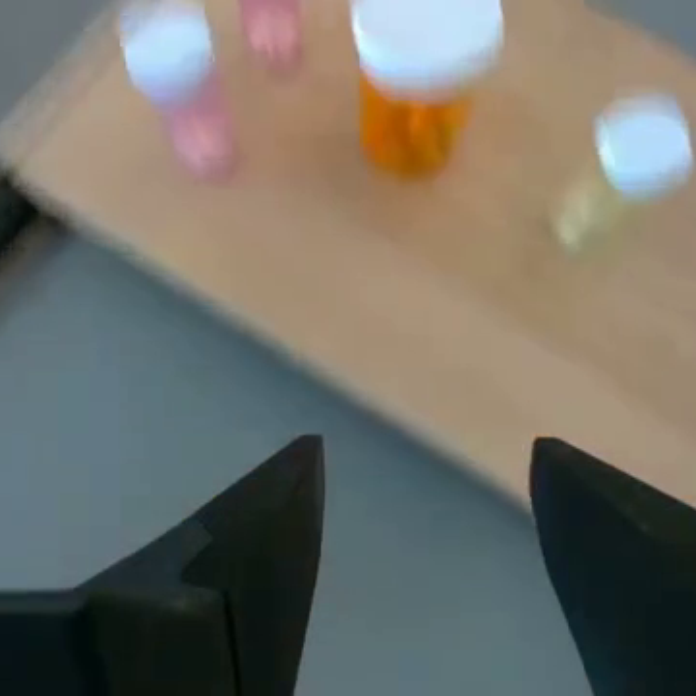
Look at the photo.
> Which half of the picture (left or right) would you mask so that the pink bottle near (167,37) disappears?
left
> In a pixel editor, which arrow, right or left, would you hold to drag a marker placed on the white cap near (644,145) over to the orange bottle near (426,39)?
left
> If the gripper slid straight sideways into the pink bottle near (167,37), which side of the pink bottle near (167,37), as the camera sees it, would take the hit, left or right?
right
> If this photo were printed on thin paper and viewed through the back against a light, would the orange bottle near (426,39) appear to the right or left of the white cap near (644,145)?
right
